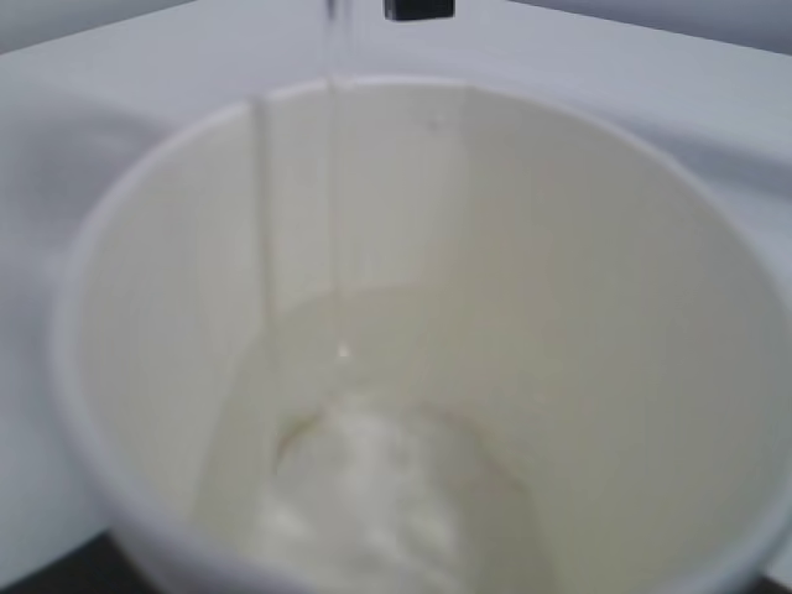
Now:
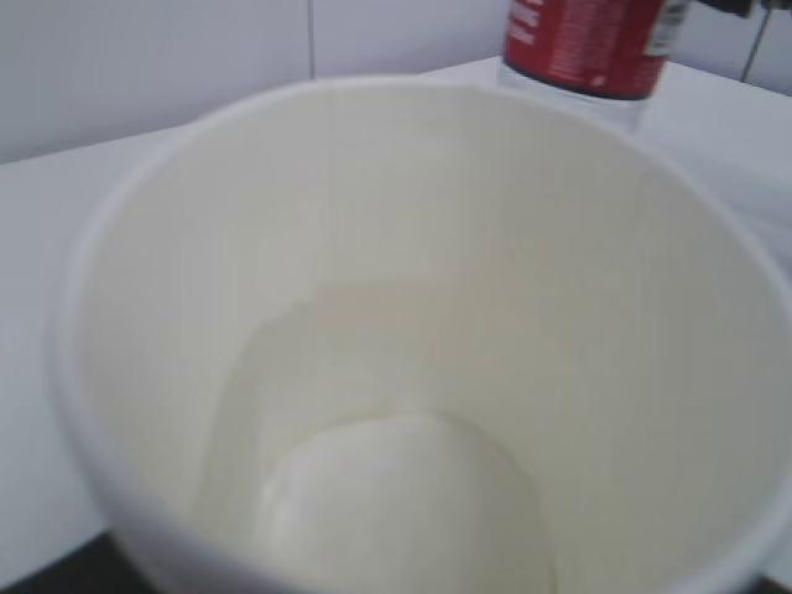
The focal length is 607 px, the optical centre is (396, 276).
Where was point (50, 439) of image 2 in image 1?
out of view
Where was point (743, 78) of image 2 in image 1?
out of view
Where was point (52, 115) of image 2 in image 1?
out of view
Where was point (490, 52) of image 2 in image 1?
out of view
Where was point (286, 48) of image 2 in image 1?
out of view
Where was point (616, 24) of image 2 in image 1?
out of view
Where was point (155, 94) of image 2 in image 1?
out of view
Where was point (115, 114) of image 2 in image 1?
out of view
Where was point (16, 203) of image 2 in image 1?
out of view
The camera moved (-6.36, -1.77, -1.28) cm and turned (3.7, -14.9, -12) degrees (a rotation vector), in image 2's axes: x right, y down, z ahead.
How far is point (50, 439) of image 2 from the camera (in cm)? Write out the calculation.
In image 1: out of view, so can't triangulate
Estimated depth ~ 18.5 cm
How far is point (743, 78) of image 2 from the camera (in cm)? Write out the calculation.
In image 1: out of view, so can't triangulate
Estimated depth ~ 73.9 cm
